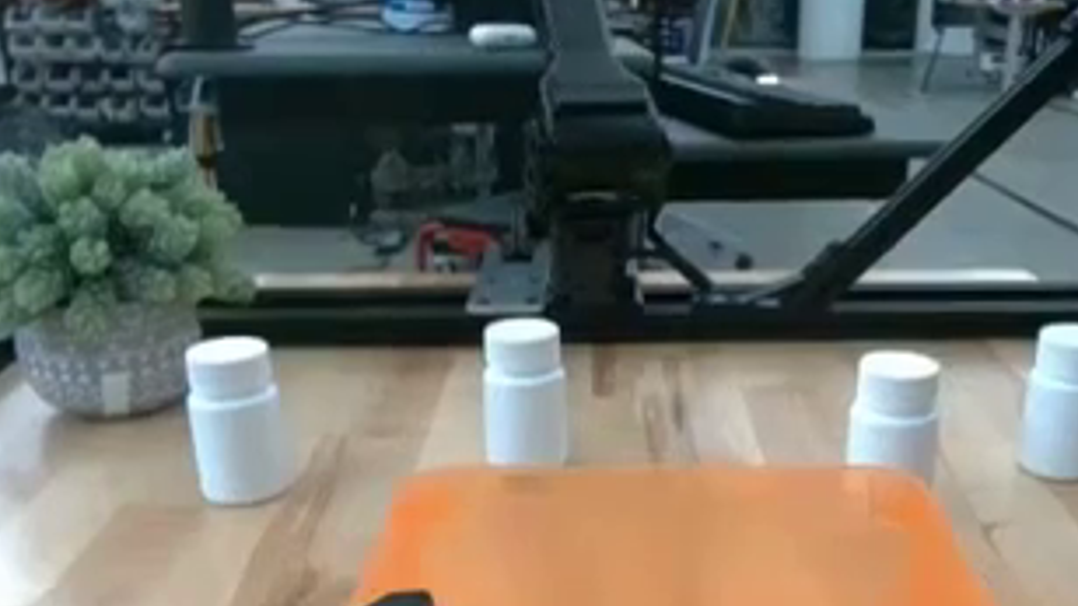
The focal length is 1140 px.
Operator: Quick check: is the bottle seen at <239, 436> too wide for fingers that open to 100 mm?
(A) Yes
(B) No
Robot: (B) No
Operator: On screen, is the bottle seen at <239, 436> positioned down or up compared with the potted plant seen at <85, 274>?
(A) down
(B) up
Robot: (A) down
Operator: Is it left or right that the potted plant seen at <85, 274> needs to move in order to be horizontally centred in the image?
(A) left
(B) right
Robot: (B) right
